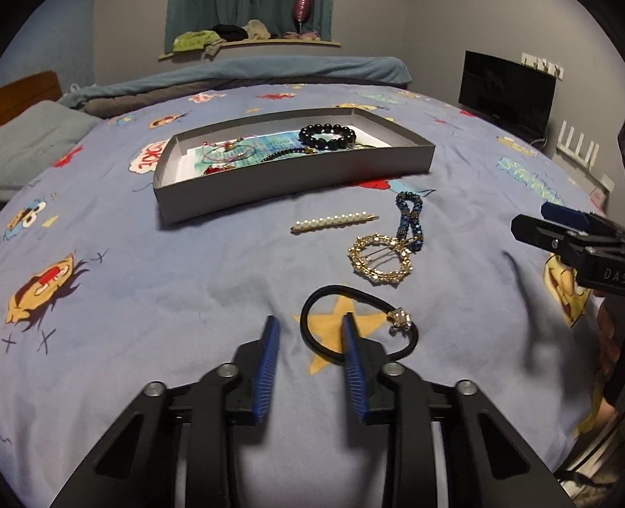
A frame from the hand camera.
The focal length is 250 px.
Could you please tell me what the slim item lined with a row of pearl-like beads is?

A hair clip

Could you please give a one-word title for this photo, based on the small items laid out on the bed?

Accessories

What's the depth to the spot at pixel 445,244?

About 6.6 inches from the camera.

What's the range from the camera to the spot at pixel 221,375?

The depth is 2.9 inches.

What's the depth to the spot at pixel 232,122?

12.4 inches or so.

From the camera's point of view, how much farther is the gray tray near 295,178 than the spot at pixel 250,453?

Something like 5.3 inches.

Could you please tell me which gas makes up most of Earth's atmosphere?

Nitrogen

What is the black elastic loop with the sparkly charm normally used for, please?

Tying back hair

